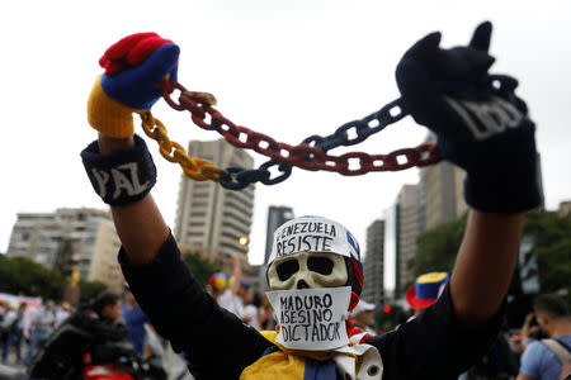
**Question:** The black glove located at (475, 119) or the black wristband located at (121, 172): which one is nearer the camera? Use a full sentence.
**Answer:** The nearer to the camera, of the black glove located at (475, 119) and the black wristband located at (121, 172), is the black glove.

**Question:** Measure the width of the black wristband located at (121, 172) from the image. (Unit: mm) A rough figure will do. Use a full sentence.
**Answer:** To grasp the black wristband located at (121, 172), the gripper must open about 88 mm.

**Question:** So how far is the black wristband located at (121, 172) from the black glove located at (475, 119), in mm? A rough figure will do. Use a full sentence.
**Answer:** The real-world distance between the black wristband located at (121, 172) and the black glove located at (475, 119) is approximately 423 mm.

